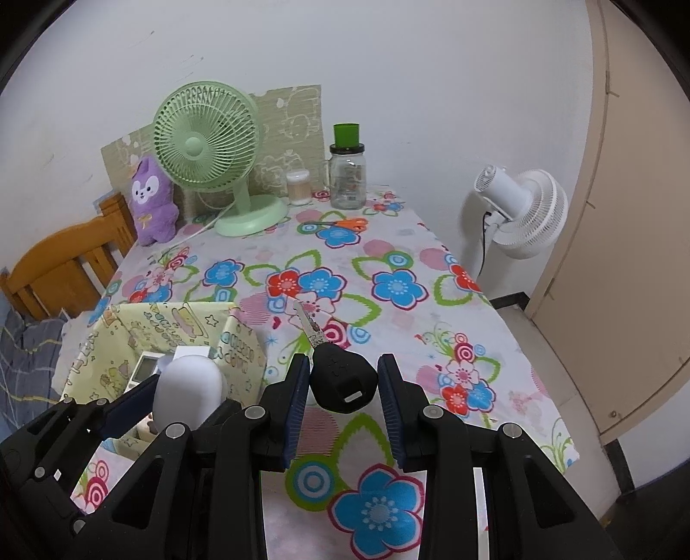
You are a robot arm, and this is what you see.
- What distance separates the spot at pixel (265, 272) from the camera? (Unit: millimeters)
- approx. 417 mm
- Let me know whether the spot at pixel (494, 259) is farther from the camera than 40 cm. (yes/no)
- yes
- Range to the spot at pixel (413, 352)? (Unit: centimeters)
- approx. 29.6 cm
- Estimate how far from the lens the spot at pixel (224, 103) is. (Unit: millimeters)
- approx. 300 mm
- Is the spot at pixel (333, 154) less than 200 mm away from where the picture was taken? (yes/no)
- no
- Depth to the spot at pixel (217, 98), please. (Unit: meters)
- approx. 0.290 m
